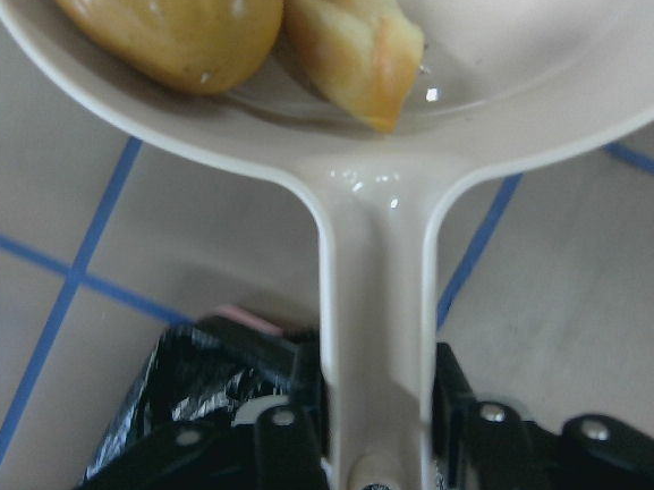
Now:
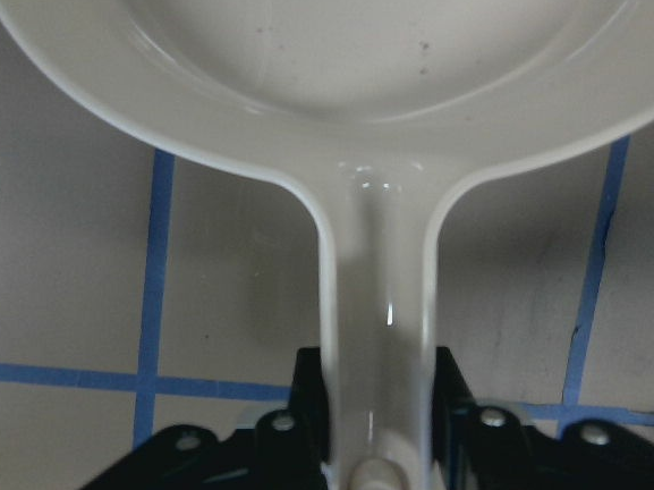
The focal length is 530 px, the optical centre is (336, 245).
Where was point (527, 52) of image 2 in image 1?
out of view
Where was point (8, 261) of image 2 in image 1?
out of view
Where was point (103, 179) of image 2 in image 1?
out of view
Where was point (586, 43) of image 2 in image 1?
out of view
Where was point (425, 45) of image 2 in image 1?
out of view
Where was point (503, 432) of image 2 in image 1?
on the gripper
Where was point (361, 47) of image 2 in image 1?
out of view
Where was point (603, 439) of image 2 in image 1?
on the gripper
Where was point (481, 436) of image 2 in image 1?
on the gripper
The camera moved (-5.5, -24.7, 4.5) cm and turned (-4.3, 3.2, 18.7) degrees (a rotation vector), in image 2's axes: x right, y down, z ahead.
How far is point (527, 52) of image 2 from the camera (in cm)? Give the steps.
Same point in image 1: out of view, so can't triangulate
Estimated depth ~ 18.3 cm
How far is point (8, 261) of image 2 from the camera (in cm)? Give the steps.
Same point in image 1: out of view, so can't triangulate
Estimated depth ~ 26.2 cm
